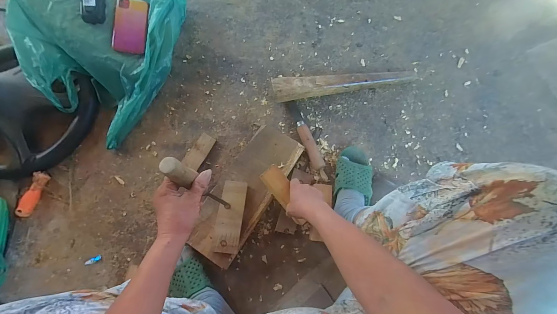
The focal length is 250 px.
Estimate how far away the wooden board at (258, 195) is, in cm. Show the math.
Edge pixels: (281, 133), (202, 255)
Real span ≈ 34.5 cm
Span in pixels = √((281 − 202)² + (255 − 133)²) = 145 px
Distance = focal length × real span / span in pixels = 250 × 34.5 / 145 = 59.5 cm
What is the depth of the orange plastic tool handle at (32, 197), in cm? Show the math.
Edge pixels: (44, 171), (20, 217)
Real span ≈ 12.6 cm
Span in pixels = √((44 − 20)² + (217 − 171)²) = 52 px
Distance = focal length × real span / span in pixels = 250 × 12.6 / 52 = 60.6 cm
